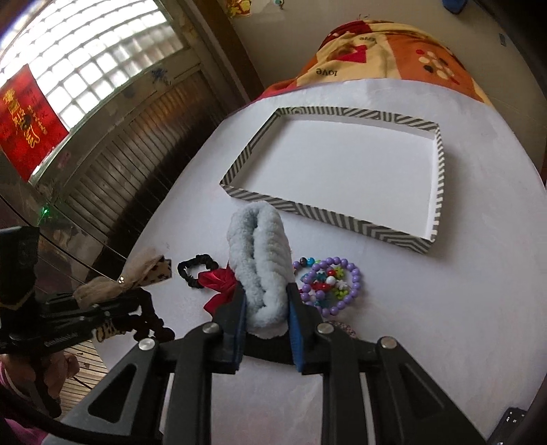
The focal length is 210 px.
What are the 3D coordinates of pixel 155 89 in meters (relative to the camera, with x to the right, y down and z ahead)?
(-0.313, -0.415, 0.435)

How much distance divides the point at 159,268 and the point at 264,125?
1.096ft

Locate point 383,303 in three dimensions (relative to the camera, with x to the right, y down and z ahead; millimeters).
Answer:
(125, 72, 186)

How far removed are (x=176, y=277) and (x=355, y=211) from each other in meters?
0.285

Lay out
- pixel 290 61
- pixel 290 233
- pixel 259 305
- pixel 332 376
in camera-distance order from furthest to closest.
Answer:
pixel 290 61, pixel 290 233, pixel 259 305, pixel 332 376

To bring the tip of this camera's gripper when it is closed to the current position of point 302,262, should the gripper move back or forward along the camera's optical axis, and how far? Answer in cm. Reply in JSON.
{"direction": "forward", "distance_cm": 11.1}

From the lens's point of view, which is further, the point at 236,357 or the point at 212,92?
the point at 212,92

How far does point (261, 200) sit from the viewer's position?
1.020ft

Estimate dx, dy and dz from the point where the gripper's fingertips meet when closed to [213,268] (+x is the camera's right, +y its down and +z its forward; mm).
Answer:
(-71, 11, 153)

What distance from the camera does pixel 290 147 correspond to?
1.251ft

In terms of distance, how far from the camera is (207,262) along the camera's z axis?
292 millimetres

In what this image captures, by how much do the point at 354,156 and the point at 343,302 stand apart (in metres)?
0.238

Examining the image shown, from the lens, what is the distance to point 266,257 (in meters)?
0.118

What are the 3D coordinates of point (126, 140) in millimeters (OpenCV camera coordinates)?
(-366, -247, 430)

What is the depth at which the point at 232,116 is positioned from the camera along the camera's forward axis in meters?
0.537

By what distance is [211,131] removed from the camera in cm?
67.0

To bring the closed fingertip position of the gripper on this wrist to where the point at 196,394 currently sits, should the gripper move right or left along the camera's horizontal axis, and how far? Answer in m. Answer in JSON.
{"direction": "left", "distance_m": 0.020}

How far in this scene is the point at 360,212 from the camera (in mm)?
253

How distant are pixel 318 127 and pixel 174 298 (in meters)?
0.408

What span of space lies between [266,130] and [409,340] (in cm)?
42.2

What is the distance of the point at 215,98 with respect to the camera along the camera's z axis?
63.7 centimetres

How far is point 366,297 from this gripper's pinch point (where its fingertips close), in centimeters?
13.0

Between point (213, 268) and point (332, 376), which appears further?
point (213, 268)

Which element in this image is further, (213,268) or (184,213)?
(184,213)

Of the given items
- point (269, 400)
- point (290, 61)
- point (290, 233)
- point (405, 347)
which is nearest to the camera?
point (405, 347)

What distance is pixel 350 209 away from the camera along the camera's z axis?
26.2 centimetres

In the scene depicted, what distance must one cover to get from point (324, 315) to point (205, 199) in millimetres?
305
